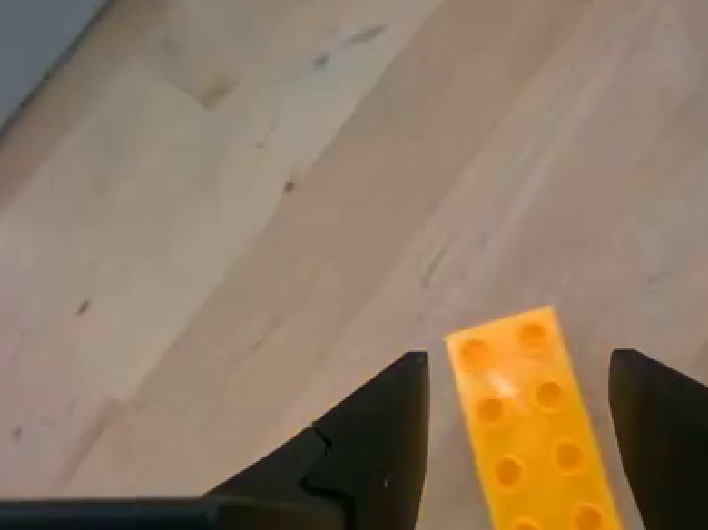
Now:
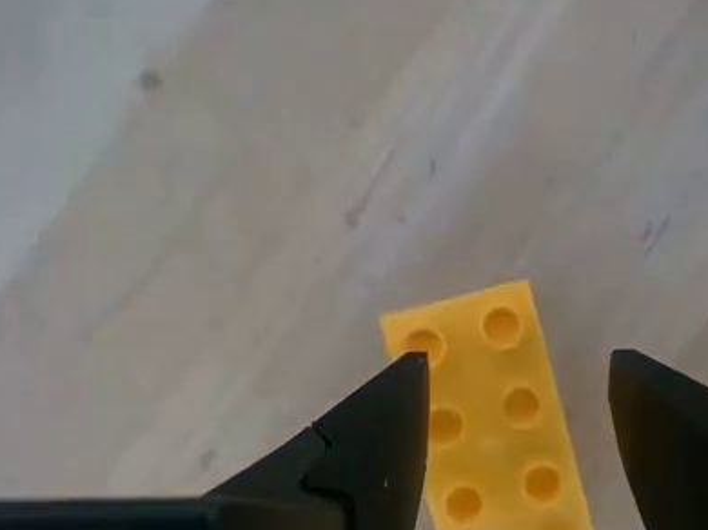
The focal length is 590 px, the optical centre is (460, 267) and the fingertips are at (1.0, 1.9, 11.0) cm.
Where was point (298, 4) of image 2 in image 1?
[394, 133]
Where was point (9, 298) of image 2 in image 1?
[184, 338]
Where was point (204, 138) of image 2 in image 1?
[325, 223]
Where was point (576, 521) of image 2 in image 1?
[598, 491]
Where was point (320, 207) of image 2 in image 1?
[403, 270]
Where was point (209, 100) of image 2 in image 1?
[331, 198]
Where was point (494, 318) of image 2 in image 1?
[527, 330]
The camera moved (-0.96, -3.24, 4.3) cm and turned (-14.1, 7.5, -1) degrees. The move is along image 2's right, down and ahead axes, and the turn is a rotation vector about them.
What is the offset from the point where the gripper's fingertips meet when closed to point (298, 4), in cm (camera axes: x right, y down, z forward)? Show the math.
Match in image 1: (394, 133)
Lens distortion: small
With the camera's turn undone = (394, 133) rotated by (14.1, -7.5, 1) degrees = (308, -40)
Disparity in y = -40 − 4 = -44 px
Pixels from centre = -40 − 267 = -307 px
Depth = (focal length × move down − pixels from centre × move ahead) ÷ disparity = (590 × (-3.24) − (-307) × 4.3) ÷ (-44) = (-1911.6 − (-1320.1)) ÷ (-44) = -591.5 ÷ (-44) = 13.4 cm
Right of the camera = (x − centre x) × depth ÷ focal length = (298 − 460) × 13.4 ÷ 590 = -3.7 cm
Down from the camera = (y − centre y) × depth ÷ focal length = (4 − 267) × 13.4 ÷ 590 = -6.0 cm
From the fingertips = (right, down, depth) − fingertips = (-3.7, -6.0, 13.4) − (1.0, 1.9, 11.0) = (-4.7, -7.9, 2.4) cm
Between the fingers? no
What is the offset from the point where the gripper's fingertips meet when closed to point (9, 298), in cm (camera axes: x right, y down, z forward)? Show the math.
Match in image 1: (184, 338)
Lens distortion: small
With the camera's turn undone = (184, 338) rotated by (14.1, -7.5, 1) degrees = (82, 186)
Disparity in y = 186 − 298 = -112 px
Pixels from centre = 186 − 267 = -81 px
Depth = (focal length × move down − pixels from centre × move ahead) ÷ disparity = (590 × (-3.24) − (-81) × 4.3) ÷ (-112) = (-1911.6 − (-348.3)) ÷ (-112) = -1563.3 ÷ (-112) = 14.0 cm
Right of the camera ≈ -10.9 cm
Down from the camera ≈ 0.8 cm
From the fingertips = (right, down, depth) − fingertips = (-10.9, 0.8, 14.0) − (1.0, 1.9, 11.0) = (-11.9, -1.1, 3.0) cm
Between the fingers? no
